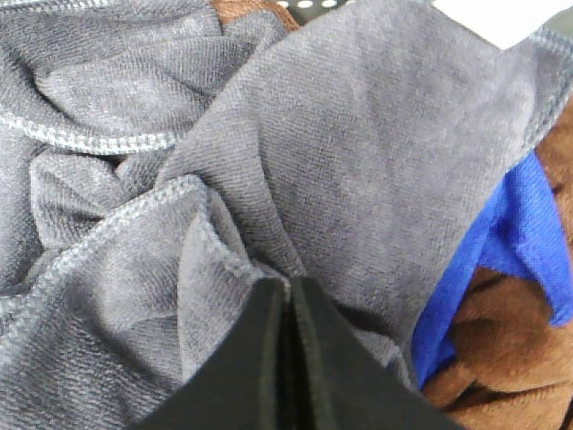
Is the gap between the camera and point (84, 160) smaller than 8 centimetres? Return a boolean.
false
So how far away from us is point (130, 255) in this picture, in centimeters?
about 16.2 centimetres
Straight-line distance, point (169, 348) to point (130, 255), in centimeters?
about 3.3 centimetres
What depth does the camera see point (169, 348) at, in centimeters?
about 16.5 centimetres
